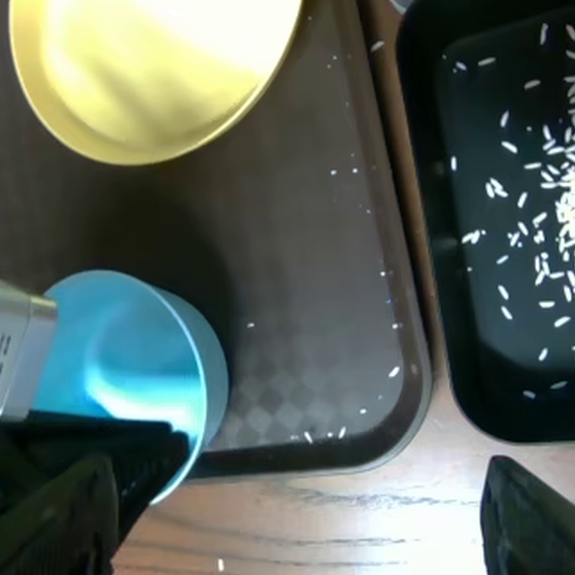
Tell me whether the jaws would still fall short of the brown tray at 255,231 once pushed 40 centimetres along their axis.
Nope.
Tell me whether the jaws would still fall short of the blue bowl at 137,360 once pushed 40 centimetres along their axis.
Nope.
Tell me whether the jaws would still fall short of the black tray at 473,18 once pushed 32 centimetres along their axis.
Nope.
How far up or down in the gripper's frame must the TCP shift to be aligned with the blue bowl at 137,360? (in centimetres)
Down by 9.6 centimetres.
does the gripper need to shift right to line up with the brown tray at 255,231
Nope.
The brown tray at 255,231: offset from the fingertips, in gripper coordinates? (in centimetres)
Left by 2.1 centimetres, down by 2.6 centimetres, forward by 21.7 centimetres.
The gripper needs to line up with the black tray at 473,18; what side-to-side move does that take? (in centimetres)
Right by 7.7 centimetres.
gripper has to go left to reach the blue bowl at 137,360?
Yep.
